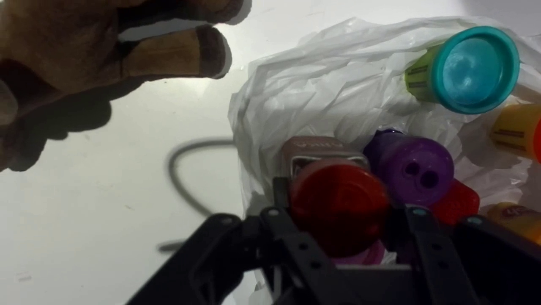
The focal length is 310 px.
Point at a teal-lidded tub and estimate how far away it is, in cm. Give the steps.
Location: (475, 70)
Edge pixels: (447, 40), (485, 112)
Size in the image = sqrt((485 - 447)^2 + (112 - 40)^2) = 81 px
Real size: about 5.0 cm
Depth = focal length * real size / size in the image = 310 * 5.0 / 81 = 19.1 cm
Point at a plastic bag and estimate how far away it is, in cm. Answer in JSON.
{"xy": [271, 114], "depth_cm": 19.5}
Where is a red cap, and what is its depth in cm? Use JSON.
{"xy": [346, 220], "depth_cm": 13.7}
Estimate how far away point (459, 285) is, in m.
0.078
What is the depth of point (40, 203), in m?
0.243
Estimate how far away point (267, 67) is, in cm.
17.7
